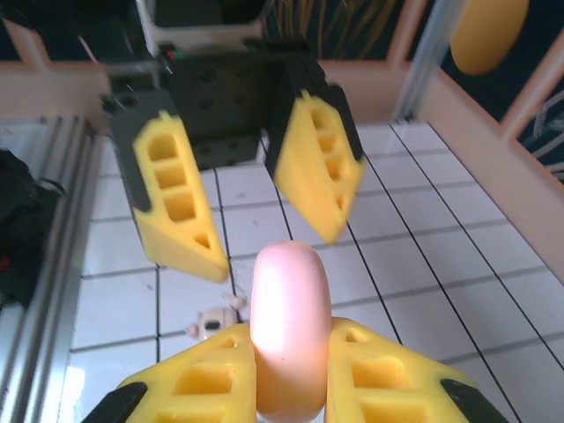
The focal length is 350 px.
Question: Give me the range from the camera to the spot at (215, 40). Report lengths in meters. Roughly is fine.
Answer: 0.15 m

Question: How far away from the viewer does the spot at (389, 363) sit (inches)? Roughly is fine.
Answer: 3 in

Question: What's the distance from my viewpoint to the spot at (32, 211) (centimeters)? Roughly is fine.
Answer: 47 cm

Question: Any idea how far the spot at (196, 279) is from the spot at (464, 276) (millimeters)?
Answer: 402 mm

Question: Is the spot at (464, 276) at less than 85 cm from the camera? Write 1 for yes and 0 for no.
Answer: 1

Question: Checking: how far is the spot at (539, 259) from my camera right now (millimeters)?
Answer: 566 mm

